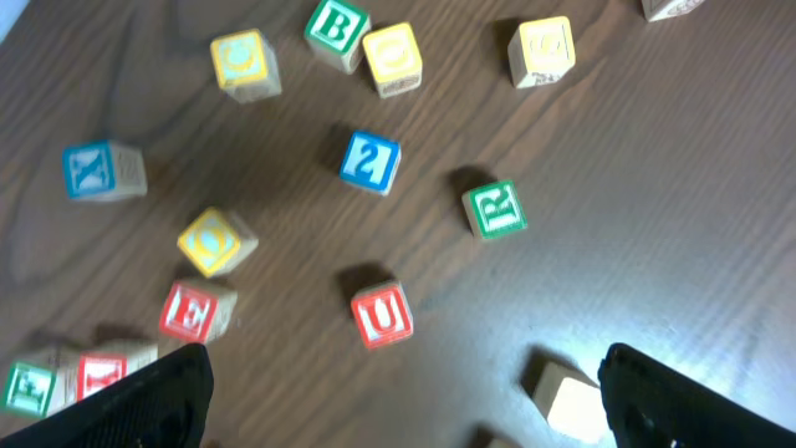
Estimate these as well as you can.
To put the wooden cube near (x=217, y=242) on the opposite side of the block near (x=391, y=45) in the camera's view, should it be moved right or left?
right
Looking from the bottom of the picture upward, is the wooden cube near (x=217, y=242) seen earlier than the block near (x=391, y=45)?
yes
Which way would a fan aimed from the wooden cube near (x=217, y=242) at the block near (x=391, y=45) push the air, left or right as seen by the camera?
right
